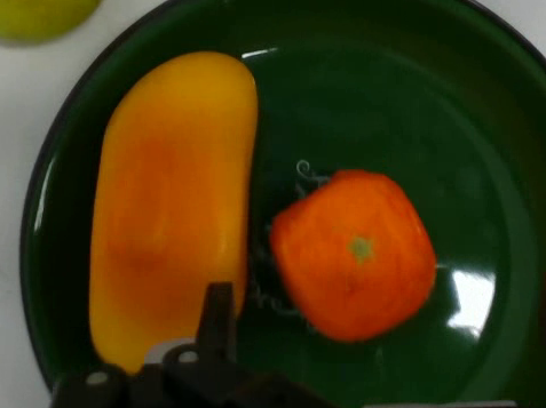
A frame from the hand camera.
whats closer to the camera the tangerine seen at (355, 253) or the green plate seen at (477, 92) tangerine
Say the depth of the point at (308, 313). (in inches) 9.5
Please tell me the depth of the orange-yellow mango seen at (172, 199) as seen from the camera. (in inches) 9.5
What is the distance between the camera and the point at (355, 150)? (in inches) 11.2
Estimate the camera's range to the point at (398, 229). (in inches) 9.4
Report the depth value at the point at (9, 152). (in inches) 11.7
